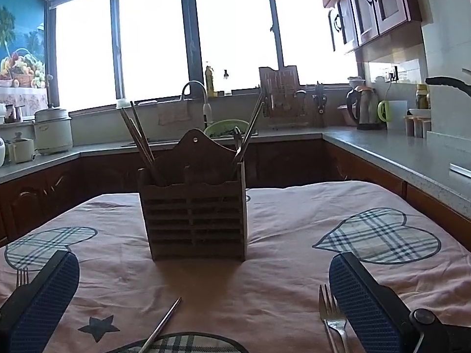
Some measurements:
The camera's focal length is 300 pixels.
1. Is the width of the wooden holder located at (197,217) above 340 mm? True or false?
False.
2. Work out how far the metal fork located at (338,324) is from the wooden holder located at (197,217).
240 mm.
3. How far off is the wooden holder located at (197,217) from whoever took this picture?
418 mm.
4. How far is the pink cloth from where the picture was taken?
308 mm.
